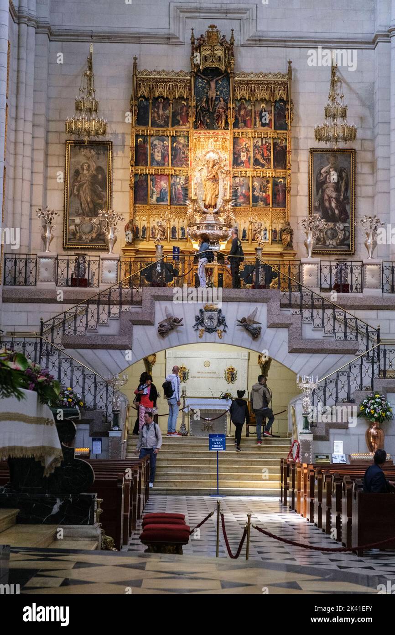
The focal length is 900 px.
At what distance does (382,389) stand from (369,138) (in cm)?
976

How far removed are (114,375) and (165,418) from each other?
209 inches

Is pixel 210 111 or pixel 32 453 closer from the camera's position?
pixel 32 453

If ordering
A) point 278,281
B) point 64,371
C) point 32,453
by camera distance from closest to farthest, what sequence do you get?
point 32,453 → point 64,371 → point 278,281

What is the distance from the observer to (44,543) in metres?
8.33

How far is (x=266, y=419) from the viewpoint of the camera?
991 inches

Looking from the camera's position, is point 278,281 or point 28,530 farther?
point 278,281

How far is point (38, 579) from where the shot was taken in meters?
6.62

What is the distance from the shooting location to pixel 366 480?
448 inches

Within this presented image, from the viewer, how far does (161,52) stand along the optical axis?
26672 millimetres

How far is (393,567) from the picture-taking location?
9.98 meters

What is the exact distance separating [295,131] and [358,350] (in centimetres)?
813

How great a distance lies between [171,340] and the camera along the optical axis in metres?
21.3

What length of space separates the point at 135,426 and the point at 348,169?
10.7 metres

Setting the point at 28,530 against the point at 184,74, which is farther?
the point at 184,74

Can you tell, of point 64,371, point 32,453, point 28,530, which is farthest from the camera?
point 64,371

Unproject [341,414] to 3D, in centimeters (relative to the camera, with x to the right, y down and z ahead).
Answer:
(306, 205, 1911)

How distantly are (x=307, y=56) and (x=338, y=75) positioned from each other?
3.52 ft

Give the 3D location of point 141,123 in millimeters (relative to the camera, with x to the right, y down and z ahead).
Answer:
(-1641, -5653, 26188)

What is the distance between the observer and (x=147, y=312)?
21.2m

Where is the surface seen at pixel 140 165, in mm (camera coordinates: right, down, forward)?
(-1659, -4396, 26062)

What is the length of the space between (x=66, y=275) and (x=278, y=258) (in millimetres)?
6062

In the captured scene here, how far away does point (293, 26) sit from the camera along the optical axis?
88.1ft
